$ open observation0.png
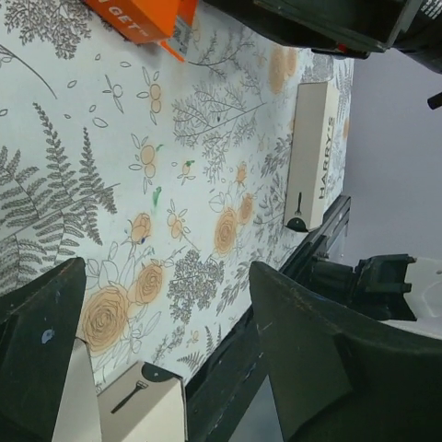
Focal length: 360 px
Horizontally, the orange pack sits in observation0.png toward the left.
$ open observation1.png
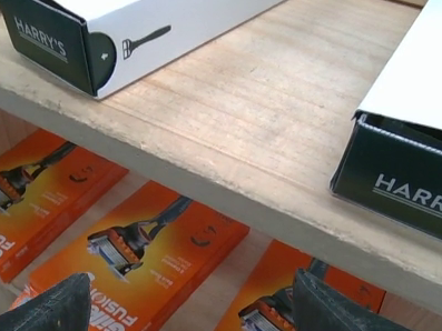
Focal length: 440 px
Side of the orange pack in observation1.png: left.
